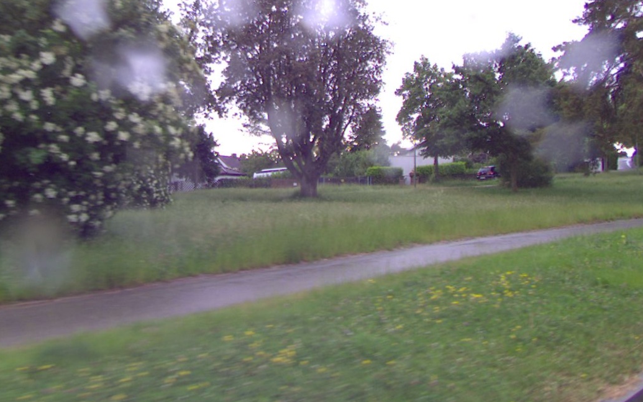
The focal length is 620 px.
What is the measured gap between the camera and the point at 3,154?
8899 millimetres

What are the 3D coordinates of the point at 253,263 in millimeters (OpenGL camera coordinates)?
(-1055, -909, -9353)

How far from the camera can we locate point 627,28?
2781 centimetres

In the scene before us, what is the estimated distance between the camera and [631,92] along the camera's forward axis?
29027 millimetres

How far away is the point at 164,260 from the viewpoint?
27.0 ft

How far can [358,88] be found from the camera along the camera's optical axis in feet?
96.8

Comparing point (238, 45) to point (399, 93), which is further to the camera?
point (399, 93)

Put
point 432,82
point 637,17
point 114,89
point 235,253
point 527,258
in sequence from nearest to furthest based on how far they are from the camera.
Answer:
point 527,258
point 235,253
point 114,89
point 637,17
point 432,82

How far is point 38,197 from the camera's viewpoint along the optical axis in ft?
28.8

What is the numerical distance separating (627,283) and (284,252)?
465 centimetres

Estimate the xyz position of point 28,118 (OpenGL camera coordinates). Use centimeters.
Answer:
(-410, 110, -810)

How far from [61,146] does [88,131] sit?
45 cm

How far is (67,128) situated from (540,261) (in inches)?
267

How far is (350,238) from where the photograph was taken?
11.5 m

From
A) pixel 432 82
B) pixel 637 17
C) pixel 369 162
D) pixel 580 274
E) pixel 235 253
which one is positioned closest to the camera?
pixel 580 274

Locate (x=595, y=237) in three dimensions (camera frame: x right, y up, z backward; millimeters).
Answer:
(4613, -576, -11598)

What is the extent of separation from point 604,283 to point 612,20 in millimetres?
27297

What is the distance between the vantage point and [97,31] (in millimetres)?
8547

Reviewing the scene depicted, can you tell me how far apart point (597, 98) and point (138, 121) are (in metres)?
24.3

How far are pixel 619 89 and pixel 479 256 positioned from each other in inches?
1037

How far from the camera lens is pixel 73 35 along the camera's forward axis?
963 cm

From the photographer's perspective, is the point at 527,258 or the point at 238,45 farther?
the point at 238,45
